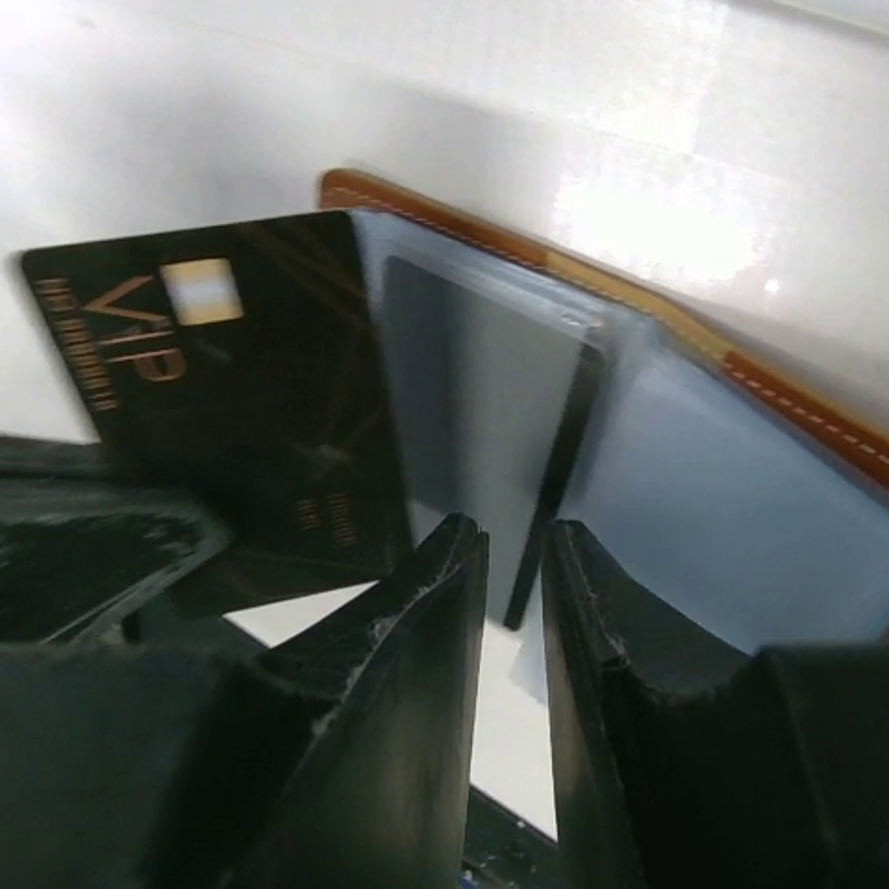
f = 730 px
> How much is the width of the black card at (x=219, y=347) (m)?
Around 0.054 m across.
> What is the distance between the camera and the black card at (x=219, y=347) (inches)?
The camera is 5.2 in from the black card at (x=219, y=347).
